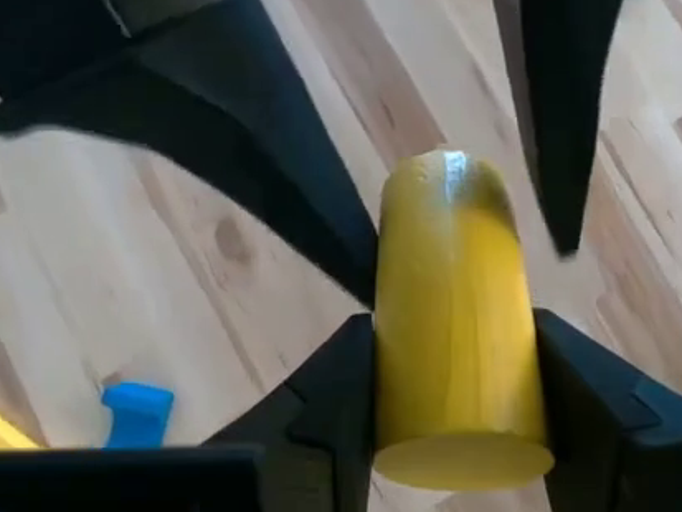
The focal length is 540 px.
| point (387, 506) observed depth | 325 mm. |
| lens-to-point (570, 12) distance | 100 mm. |
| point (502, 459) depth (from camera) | 82 mm. |
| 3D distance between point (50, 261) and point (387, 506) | 261 mm. |
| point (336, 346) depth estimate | 90 mm. |
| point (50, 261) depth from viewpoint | 358 mm. |
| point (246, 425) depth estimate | 66 mm. |
